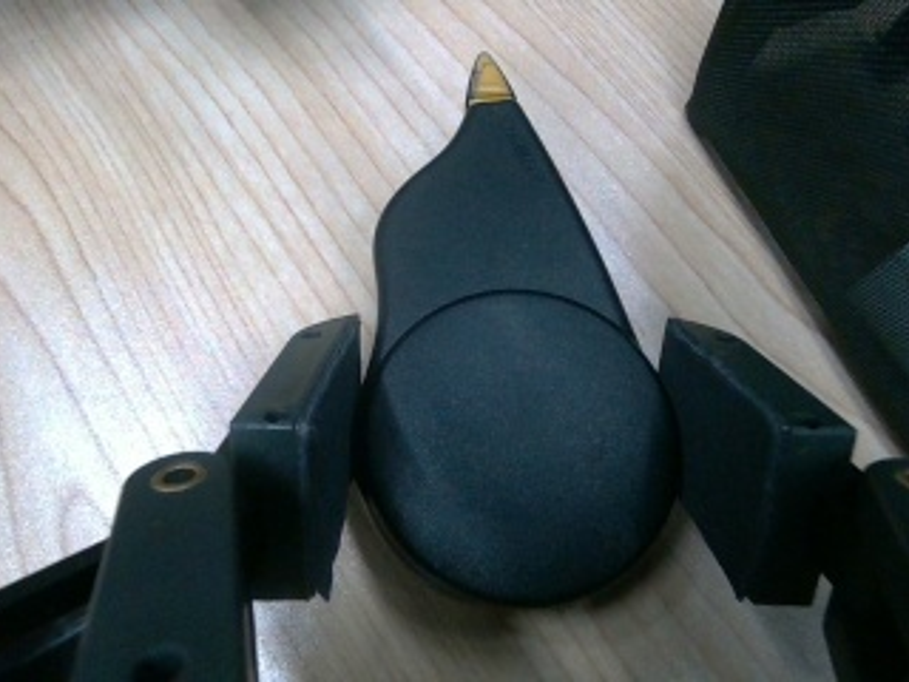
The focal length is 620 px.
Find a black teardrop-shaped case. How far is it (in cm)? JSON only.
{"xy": [518, 470], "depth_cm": 8.1}
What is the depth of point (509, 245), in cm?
9.4
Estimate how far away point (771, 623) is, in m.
0.097
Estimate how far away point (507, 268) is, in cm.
9.2
